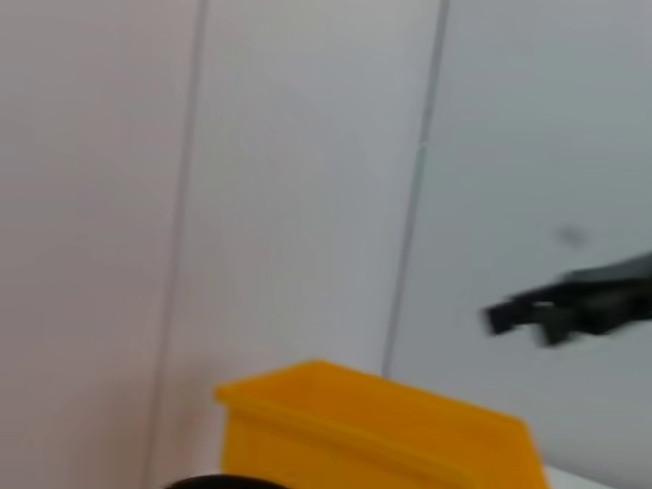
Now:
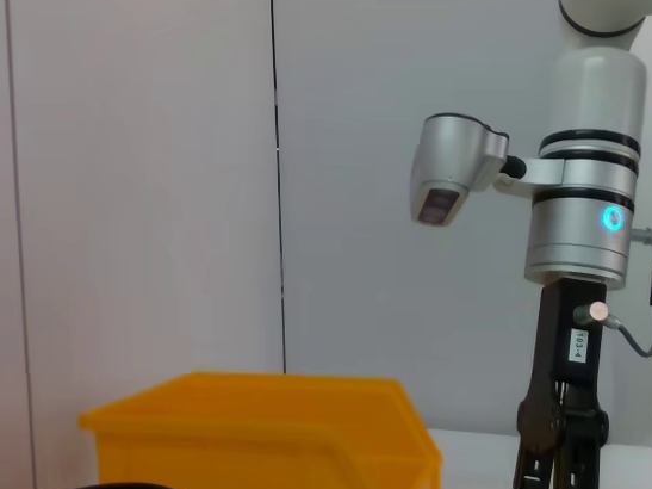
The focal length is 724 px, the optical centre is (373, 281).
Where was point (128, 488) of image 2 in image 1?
[265, 485]
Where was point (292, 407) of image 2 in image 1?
[412, 421]
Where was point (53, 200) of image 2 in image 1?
[225, 165]
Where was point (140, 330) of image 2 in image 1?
[272, 304]
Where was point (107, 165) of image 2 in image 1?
[279, 137]
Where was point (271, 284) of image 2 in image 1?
[394, 276]
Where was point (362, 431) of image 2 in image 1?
[480, 464]
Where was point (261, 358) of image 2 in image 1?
[370, 348]
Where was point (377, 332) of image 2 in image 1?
[490, 348]
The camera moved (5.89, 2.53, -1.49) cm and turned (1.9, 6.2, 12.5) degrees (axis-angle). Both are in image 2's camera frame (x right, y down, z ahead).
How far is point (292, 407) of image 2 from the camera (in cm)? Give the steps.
In image 1: (412, 421)
Lens distortion: small
Without the rotation = (412, 421) rotated by (-1.9, -6.2, -12.5) degrees = (366, 442)
Parallax in x = 366 − 292 = 74 px
Pixels from centre = 366 − 373 = -7 px
Depth = (focal length × move right − pixels from centre × move ahead) / parallax = (724 × 5.89 − (-7) × (-1.49)) / 74 = (4264.36 − 10.43) / 74 = 4253.93 / 74 = 57.5 cm
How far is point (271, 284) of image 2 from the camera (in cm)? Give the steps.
In image 1: (394, 276)
Lens distortion: small
Without the rotation = (394, 276) rotated by (-1.9, -6.2, -12.5) degrees = (317, 304)
Parallax in x = 317 − 271 = 46 px
Pixels from centre = 317 − 373 = -56 px
Depth = (focal length × move right − pixels from centre × move ahead) / parallax = (724 × 5.89 − (-56) × (-1.49)) / 46 = (4264.36 − 83.44) / 46 = 4180.92 / 46 = 90.9 cm
